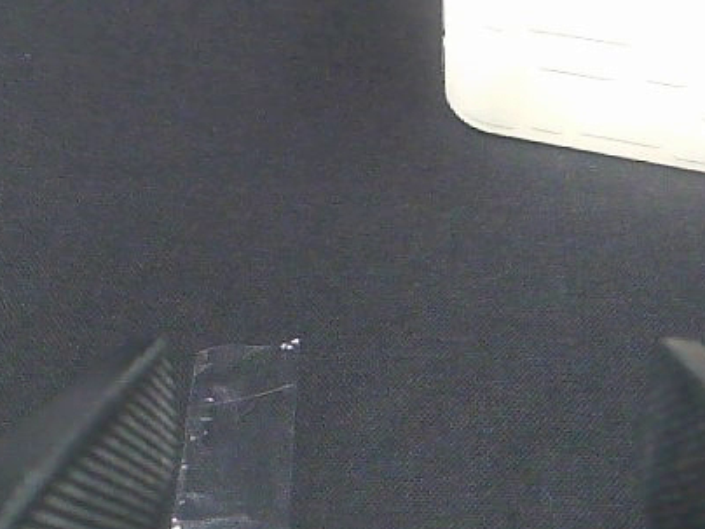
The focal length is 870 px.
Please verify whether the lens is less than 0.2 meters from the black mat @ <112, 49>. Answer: No
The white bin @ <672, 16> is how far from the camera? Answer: It's 0.340 meters away.
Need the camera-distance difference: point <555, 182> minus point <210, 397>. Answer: by 0.056 meters
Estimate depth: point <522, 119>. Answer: Around 0.428 meters.
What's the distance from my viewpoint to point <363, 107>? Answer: That's 0.459 meters.
